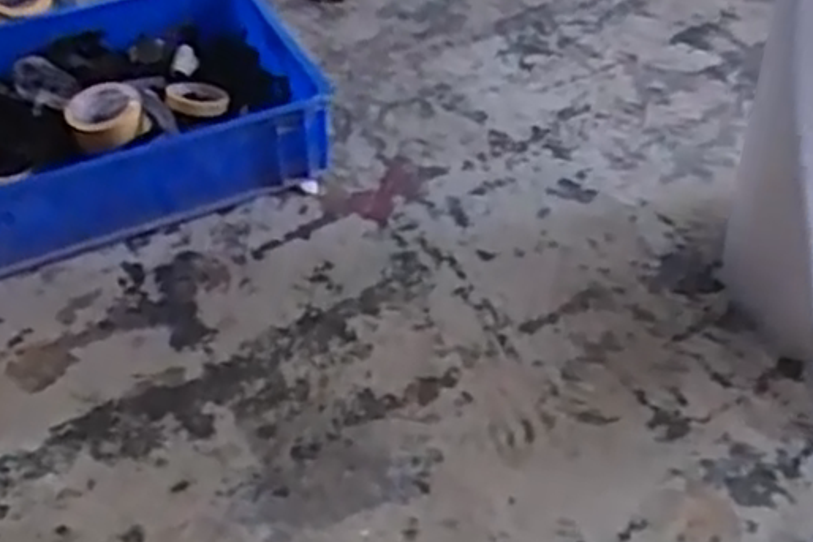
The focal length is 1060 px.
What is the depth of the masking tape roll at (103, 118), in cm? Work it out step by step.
Opposite edges: (63, 117), (143, 117)
Real size ≈ 11.4 cm
Size in pixels = 143 − 63 = 80 px
Distance from the camera = focal length × real size / size in pixels = 1060 × 11.4 / 80 = 151.1 cm
